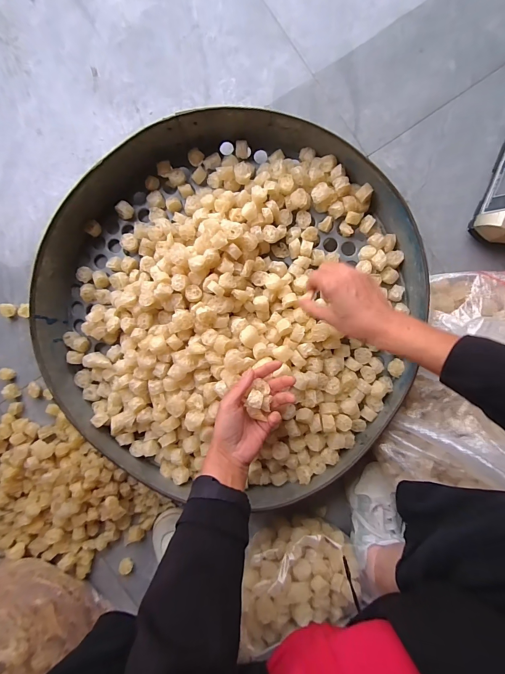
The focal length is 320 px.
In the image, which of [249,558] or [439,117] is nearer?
[249,558]

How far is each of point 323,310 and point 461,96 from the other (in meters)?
0.52

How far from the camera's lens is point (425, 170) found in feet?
1.81

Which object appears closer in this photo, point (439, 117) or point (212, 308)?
point (212, 308)

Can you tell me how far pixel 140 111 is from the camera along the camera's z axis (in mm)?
548

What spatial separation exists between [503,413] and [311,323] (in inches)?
10.24

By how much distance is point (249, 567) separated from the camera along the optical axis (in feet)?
1.60

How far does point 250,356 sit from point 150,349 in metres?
0.15

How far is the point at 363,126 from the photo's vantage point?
55.1 cm

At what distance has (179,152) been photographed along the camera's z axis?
0.52 metres

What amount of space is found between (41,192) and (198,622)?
65.3 centimetres

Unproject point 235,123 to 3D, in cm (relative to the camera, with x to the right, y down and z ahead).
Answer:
(-2.7, -33.8, 48.8)

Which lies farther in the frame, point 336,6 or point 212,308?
point 336,6

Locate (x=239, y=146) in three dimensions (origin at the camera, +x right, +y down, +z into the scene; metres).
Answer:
(-0.021, -0.317, 0.514)

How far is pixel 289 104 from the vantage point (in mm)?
552

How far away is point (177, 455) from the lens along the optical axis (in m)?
0.50

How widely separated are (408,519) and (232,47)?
80.0cm

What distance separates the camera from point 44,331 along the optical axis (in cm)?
51.2

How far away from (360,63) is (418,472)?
2.275 feet

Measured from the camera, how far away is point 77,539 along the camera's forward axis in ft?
1.81

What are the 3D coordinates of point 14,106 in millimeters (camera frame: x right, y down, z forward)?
(-408, -396, 538)
